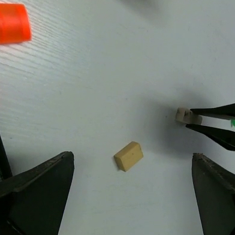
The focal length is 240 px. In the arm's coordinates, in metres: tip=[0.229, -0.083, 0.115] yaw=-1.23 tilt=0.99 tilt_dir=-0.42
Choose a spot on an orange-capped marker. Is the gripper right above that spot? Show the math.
Orange-capped marker: at (0, 24)
Where the gripper would land: (53, 131)
Error right in the image: about -0.039 m
Error up in the image: about 0.086 m
Image right, in the arm's axes = (cos(yaw), sin(yaw)) = (cos(-1.23), sin(-1.23)) = (0.334, -0.942)
Image up, in the arm's axes = (-sin(yaw), cos(yaw)) = (0.942, 0.334)
Move = error right * image right + error up * image up = -0.039 * (0.334, -0.942) + 0.086 * (0.942, 0.334) = (0.068, 0.065) m
Goal = tip + move = (0.229, -0.083) + (0.068, 0.065) = (0.297, -0.018) m
Distance to move = sqrt(0.068^2 + 0.065^2) = 0.094 m
Lined up (within 0.02 m)? 0.094 >= 0.02, so no
